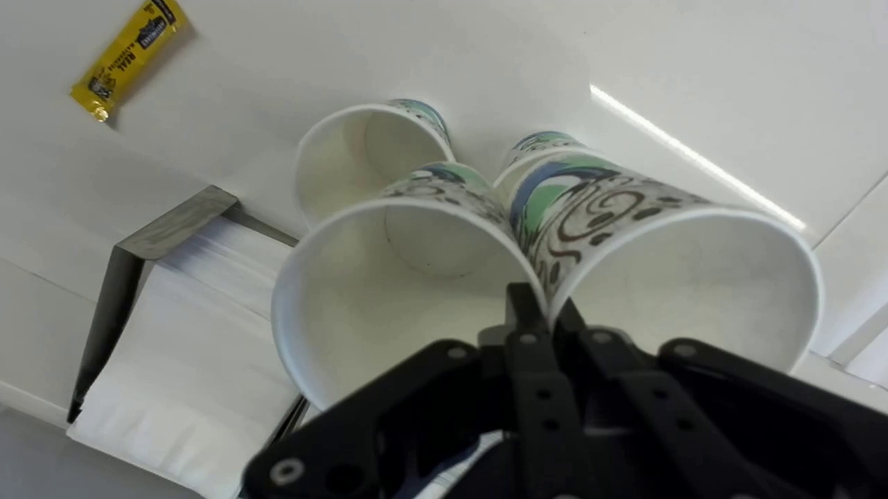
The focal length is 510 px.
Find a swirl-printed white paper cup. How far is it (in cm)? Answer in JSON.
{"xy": [673, 265], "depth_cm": 20.2}
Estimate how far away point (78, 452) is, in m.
0.39
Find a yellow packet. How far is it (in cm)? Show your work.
Position in the image: (155, 21)
Edges: (113, 41), (143, 67)
Size in the image = sqrt((143 - 113)^2 + (67 - 41)^2) = 40 px
True size: about 2.5 cm
Distance from the camera = focal length * true size / size in the image = 510 * 2.5 / 40 = 31.9 cm
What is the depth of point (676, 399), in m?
0.10
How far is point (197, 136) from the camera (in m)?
0.37
